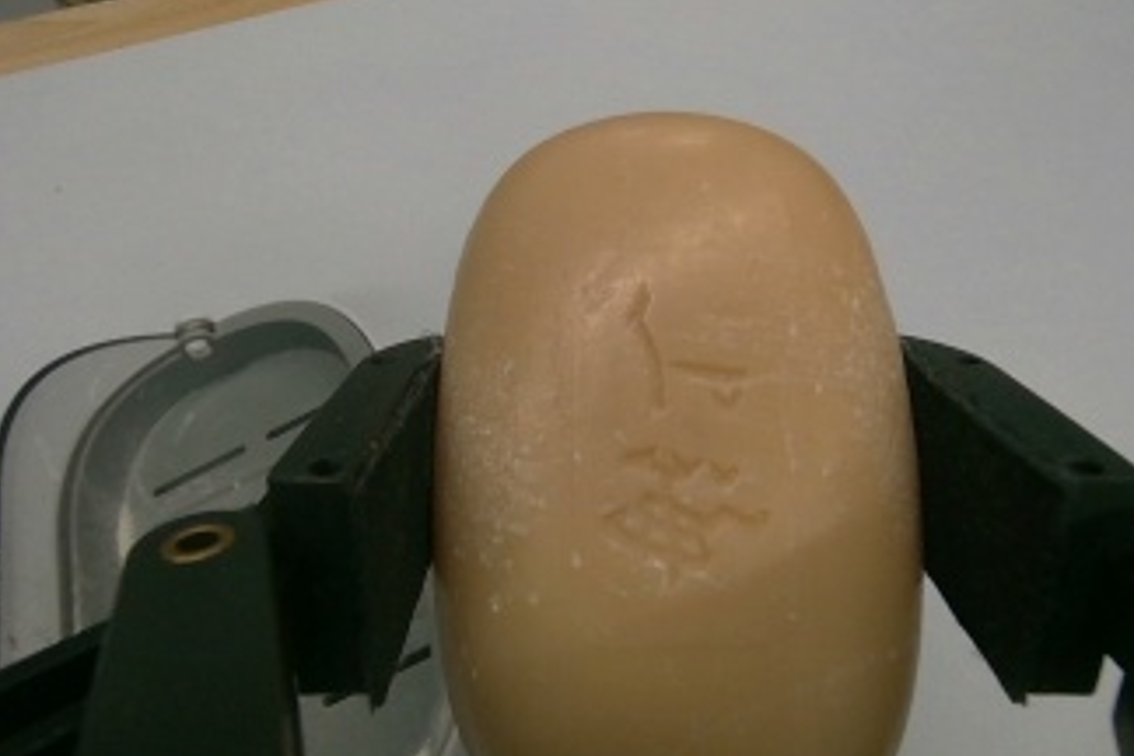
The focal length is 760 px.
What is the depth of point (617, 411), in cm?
7.4
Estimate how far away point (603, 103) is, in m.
0.31
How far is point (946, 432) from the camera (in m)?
0.08
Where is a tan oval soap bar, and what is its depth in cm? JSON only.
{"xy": [680, 491], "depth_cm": 7.2}
